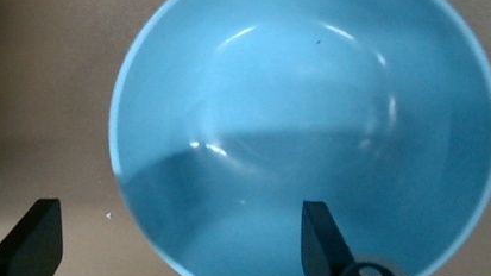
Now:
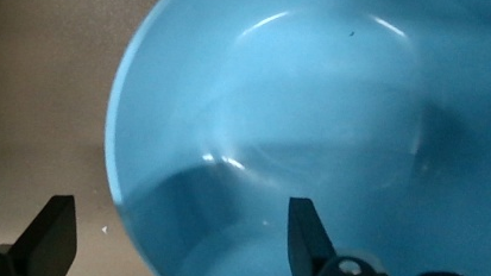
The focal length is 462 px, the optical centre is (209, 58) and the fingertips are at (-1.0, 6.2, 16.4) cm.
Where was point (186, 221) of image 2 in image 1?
[176, 199]
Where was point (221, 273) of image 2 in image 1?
[206, 242]
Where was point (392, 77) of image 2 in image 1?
[353, 79]
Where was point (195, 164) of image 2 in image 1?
[186, 155]
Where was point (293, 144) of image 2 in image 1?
[269, 137]
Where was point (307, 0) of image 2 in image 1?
[280, 14]
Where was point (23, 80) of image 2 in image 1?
[38, 83]
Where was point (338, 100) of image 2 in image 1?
[307, 99]
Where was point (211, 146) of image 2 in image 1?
[199, 139]
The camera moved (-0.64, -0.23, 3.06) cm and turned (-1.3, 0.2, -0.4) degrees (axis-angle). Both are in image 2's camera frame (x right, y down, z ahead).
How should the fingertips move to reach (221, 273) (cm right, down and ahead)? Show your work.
Same point in image 1: (206, 242)
Lens distortion: small
Corrected for the turn = (206, 242) rotated by (1.3, -0.2, 0.4) degrees = (203, 230)
Parallax in y = 230 - 273 = -43 px
Pixels from centre = 230 - 58 = 172 px
Depth = (focal length * move down - pixels from centre * move ahead) / parallax = (462 * (-0.23) - 172 * 3.06) / (-43) = (-106.26 - 526.32) / (-43) = -632.58 / (-43) = 14.7 cm
Right of the camera = (x - centre x) * depth / focal length = (221 - 209) * 14.7 / 462 = 0.4 cm
Down from the camera = (y - centre y) * depth / focal length = (273 - 58) * 14.7 / 462 = 6.8 cm
From the fingertips = (right, down, depth) - fingertips = (0.4, 6.8, 14.7) - (-1.0, 6.2, 16.4) = (1.4, 0.6, -1.7) cm
Between the fingers? yes
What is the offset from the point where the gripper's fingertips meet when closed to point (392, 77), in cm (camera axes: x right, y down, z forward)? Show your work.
Same point in image 1: (353, 79)
Lens distortion: small
Corrected for the turn = (353, 79) rotated by (1.3, -0.2, 0.4) degrees = (351, 69)
Parallax in x = 351 - 392 = -41 px
Pixels from centre = 351 - 209 = 142 px
Depth = (focal length * move right - pixels from centre * move ahead) / parallax = (462 * (-0.64) - 142 * 3.06) / (-41) = (-295.68 - 434.52) / (-41) = -730.2 / (-41) = 17.8 cm
Right of the camera = (x - centre x) * depth / focal length = (392 - 209) * 17.8 / 462 = 7.1 cm
Down from the camera = (y - centre y) * depth / focal length = (77 - 58) * 17.8 / 462 = 0.7 cm
From the fingertips = (right, down, depth) - fingertips = (7.1, 0.7, 17.8) - (-1.0, 6.2, 16.4) = (8.1, -5.5, 1.4) cm
Between the fingers? no
